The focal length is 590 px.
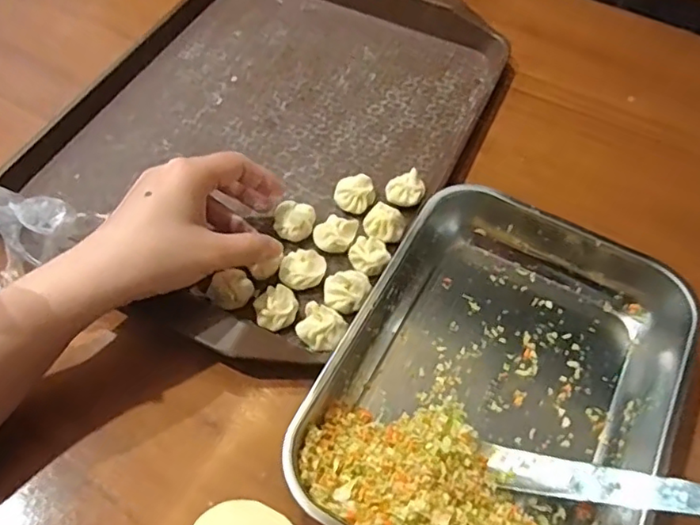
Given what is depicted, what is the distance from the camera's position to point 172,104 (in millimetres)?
505

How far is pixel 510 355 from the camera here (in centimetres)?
40.0

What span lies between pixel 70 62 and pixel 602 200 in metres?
0.530

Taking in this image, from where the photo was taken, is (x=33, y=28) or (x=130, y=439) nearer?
(x=130, y=439)

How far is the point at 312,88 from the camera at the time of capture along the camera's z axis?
525mm

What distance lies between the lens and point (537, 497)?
34.8cm

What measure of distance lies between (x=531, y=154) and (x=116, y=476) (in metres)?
0.407

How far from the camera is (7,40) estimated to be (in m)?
0.563

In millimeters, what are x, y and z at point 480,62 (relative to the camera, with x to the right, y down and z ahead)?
(120, -186, 565)

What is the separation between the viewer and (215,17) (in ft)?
1.897

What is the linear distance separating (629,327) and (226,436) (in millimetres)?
281

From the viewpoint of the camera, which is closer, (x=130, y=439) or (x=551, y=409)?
(x=130, y=439)

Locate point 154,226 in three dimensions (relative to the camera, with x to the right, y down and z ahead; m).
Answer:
(-0.111, -0.020, 0.324)

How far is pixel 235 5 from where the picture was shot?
0.593 m

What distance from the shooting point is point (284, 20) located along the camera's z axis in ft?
1.900

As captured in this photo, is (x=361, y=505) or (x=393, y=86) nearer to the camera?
(x=361, y=505)

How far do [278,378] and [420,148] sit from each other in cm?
23.4

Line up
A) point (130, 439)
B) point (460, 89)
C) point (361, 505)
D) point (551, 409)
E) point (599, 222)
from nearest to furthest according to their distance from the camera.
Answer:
point (361, 505) < point (130, 439) < point (551, 409) < point (599, 222) < point (460, 89)

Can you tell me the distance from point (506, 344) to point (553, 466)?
0.087m

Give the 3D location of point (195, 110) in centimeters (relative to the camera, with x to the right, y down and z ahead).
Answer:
(-13.4, -13.0, 49.8)

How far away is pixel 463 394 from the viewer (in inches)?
14.91

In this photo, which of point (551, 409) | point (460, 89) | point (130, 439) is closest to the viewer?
point (130, 439)

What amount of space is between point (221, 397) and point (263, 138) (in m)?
0.224
